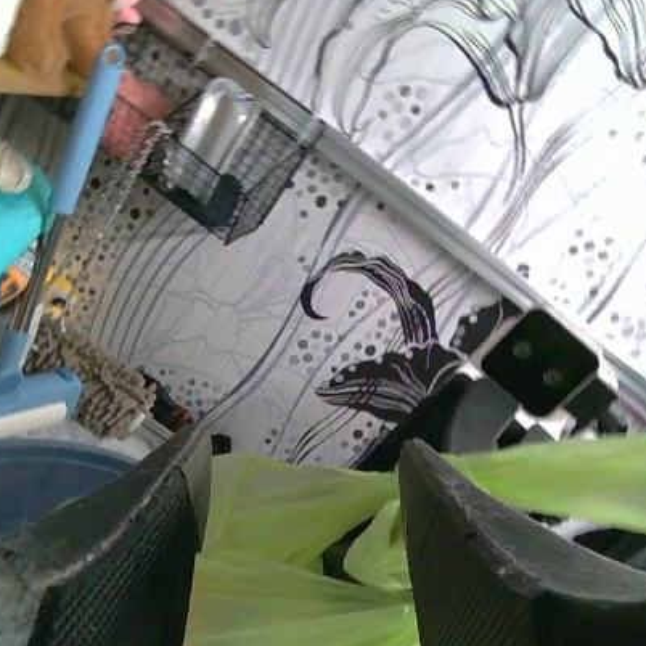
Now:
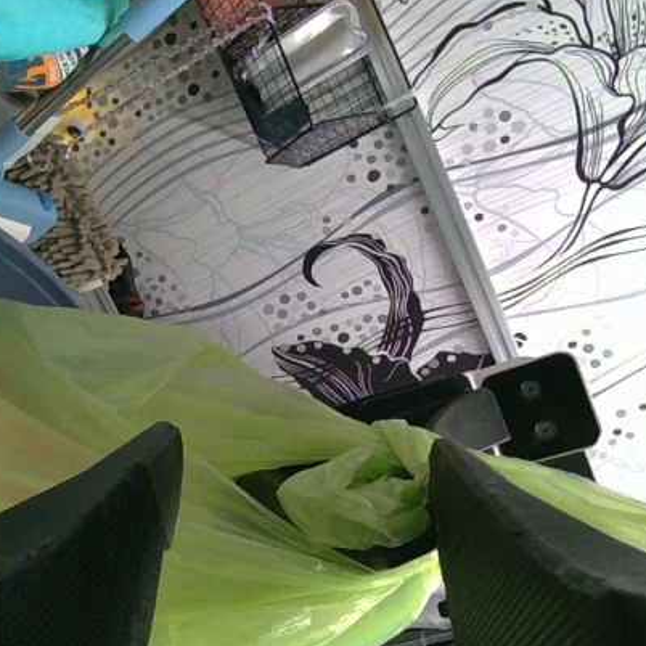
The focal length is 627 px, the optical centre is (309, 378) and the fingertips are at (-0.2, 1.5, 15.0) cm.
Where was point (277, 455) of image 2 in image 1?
[336, 527]
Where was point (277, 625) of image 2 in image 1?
out of view
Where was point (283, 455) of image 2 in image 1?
[341, 525]
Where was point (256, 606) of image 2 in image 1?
out of view
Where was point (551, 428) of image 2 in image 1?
[556, 374]
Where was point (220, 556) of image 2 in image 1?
[331, 636]
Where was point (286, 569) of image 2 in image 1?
[383, 623]
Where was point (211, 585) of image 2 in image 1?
out of view
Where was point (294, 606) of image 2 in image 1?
out of view
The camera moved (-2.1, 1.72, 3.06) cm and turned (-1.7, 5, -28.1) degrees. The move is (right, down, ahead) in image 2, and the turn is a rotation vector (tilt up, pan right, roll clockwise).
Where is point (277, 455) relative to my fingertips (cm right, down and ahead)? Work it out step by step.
Same point in image 1: (336, 527)
Lens distortion: small
Corrected for the turn = (336, 527) rotated by (1.7, -5, 28.1) degrees = (215, 491)
Shift in x = 215 − 277 = -62 px
Pixels from centre = 215 − 309 = -94 px
Depth = (focal length × move right − pixels from centre × move ahead) ÷ shift = (627 × (-2.1) − (-94) × 3.06) ÷ (-62) = (-1316.7 − (-287.64)) ÷ (-62) = -1029.06 ÷ (-62) = 16.6 cm
Right of the camera = (x − centre x) × depth ÷ focal length = (277 − 309) × 16.6 ÷ 627 = -0.8 cm
Down from the camera = (y − centre y) × depth ÷ focal length = (455 − 378) × 16.6 ÷ 627 = 2.0 cm
Offset = (right, down, depth) − fingertips = (-0.8, 2.0, 16.6) − (-0.2, 1.5, 15.0) = (-0.6, 0.5, 1.6) cm
Would closing now pinch that exact spot? maybe
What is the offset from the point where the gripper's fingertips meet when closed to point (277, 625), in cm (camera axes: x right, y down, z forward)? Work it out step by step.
Same point in image 1: out of view, so can't triangulate
Estimated depth ≈ 15.3 cm
Right of the camera = (x − centre x) × depth ÷ focal length = (277 − 309) × 15.3 ÷ 627 = -0.8 cm
Down from the camera = (y − centre y) × depth ÷ focal length = (625 − 378) × 15.3 ÷ 627 = 6.0 cm
Offset = (right, down, depth) − fingertips = (-0.8, 6.0, 15.3) − (-0.2, 1.5, 15.0) = (-0.6, 4.5, 0.3) cm
Would closing now pinch that exact spot? no
